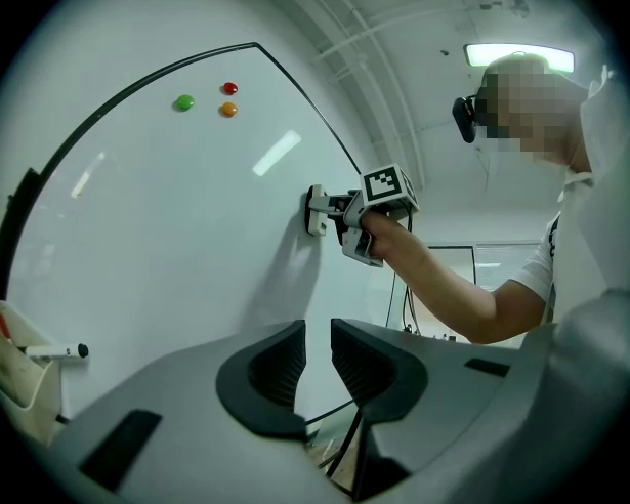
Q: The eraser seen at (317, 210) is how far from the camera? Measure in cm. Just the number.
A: 31.1
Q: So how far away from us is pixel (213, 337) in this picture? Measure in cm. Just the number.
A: 19.1
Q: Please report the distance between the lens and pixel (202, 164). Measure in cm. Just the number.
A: 18.1
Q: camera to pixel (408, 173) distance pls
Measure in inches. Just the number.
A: 78.0
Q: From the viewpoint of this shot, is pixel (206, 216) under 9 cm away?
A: no
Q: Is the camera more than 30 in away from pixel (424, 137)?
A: yes
